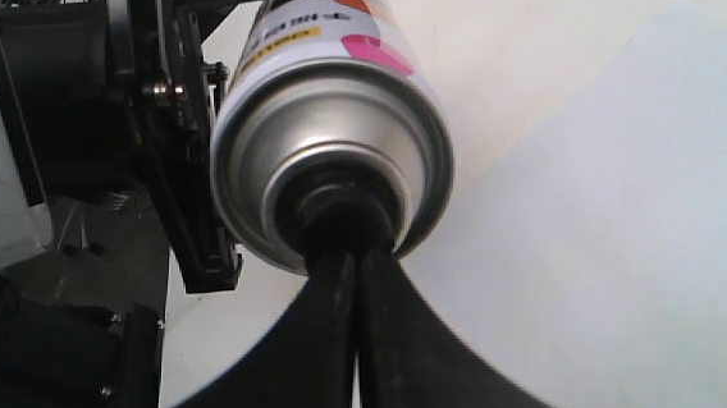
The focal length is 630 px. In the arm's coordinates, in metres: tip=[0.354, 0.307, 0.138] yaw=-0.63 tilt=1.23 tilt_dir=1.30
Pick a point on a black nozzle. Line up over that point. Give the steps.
Black nozzle: pixel (338, 207)
Where the gripper would land: below the image
Offset right in the image: about 0.007 m
Offset up in the image: about 0.020 m
Image right, in the arm's axes = (cos(yaw), sin(yaw)) = (cos(-0.63), sin(-0.63)) = (0.808, -0.589)
Image up, in the arm's axes = (-sin(yaw), cos(yaw)) = (0.589, 0.808)
Move = offset right * image right + offset up * image up = 0.007 * (0.808, -0.589) + 0.020 * (0.589, 0.808) = (0.017, 0.012) m
Goal = tip + move = (0.354, 0.307) + (0.017, 0.012) = (0.371, 0.319) m
Distance to move = sqrt(0.017^2 + 0.012^2) = 0.021 m
Lined up before moving (within 0.02 m)? 0.021 >= 0.02, so no
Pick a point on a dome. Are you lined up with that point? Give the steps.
Dome: pixel (324, 145)
Where the gripper would land: below the image
Offset right in the image: about 0.007 m
Offset up in the image: about 0.033 m
Image right, in the arm's axes = (cos(yaw), sin(yaw)) = (cos(-0.63), sin(-0.63)) = (0.808, -0.589)
Image up, in the arm's axes = (-sin(yaw), cos(yaw)) = (0.589, 0.808)
Move = offset right * image right + offset up * image up = 0.007 * (0.808, -0.589) + 0.033 * (0.589, 0.808) = (0.025, 0.023) m
Goal = tip + move = (0.354, 0.307) + (0.025, 0.023) = (0.379, 0.330) m
Distance to move = sqrt(0.025^2 + 0.023^2) = 0.034 m
Lined up (within 0.02 m)? 0.034 >= 0.02, so no
